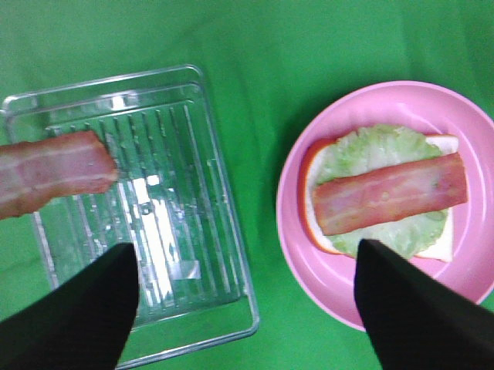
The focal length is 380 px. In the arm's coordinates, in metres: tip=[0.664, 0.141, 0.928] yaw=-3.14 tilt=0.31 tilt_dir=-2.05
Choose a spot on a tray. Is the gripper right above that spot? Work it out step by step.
Tray: at (168, 204)
Where the gripper would land: (205, 184)
Gap right in the image ≈ -0.031 m
Gap up in the image ≈ -0.017 m
Image right, in the arm's axes = (cos(yaw), sin(yaw)) = (cos(-3.14), sin(-3.14)) = (-1.000, -0.002)
Image up, in the arm's axes = (-sin(yaw), cos(yaw)) = (0.002, -1.000)
Move = gap right × image right + gap up × image up = -0.031 × (-1.000, -0.002) + (-0.017) × (0.002, -1.000) = (0.031, 0.017) m
Target = tip + move = (0.664, 0.141) + (0.031, 0.017) = (0.695, 0.158) m
Distance to move = √(0.031² + 0.017²) = 0.035 m
Lined up (within 0.02 m)? 0.035 ≥ 0.02, so no
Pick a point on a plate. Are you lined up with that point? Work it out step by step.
Plate: at (429, 108)
Where the gripper would land: (205, 184)
Gap right in the image ≈ 0.184 m
Gap up in the image ≈ 0.067 m
Image right, in the arm's axes = (cos(yaw), sin(yaw)) = (cos(-3.14), sin(-3.14)) = (-1.000, -0.002)
Image up, in the arm's axes = (-sin(yaw), cos(yaw)) = (0.002, -1.000)
Move = gap right × image right + gap up × image up = 0.184 × (-1.000, -0.002) + 0.067 × (0.002, -1.000) = (-0.184, -0.067) m
Target = tip + move = (0.664, 0.141) + (-0.184, -0.067) = (0.480, 0.074) m
Distance to move = √((-0.184)² + (-0.067)²) = 0.196 m
Lined up (within 0.02 m)? 0.196 ≥ 0.02, so no
